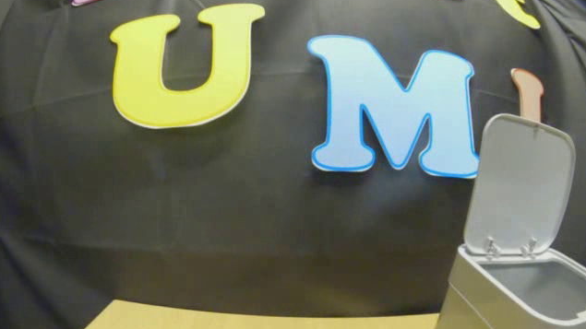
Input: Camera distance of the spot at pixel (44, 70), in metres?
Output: Around 0.519 metres.
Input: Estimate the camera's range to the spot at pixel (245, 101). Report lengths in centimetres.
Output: Around 55.1 centimetres.
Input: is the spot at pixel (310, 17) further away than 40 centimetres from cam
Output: Yes.
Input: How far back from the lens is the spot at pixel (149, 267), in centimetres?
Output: Around 55.3 centimetres.
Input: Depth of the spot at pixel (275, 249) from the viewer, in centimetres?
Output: Around 56.4 centimetres.
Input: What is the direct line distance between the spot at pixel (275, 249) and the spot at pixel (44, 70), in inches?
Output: Around 29.9 inches.
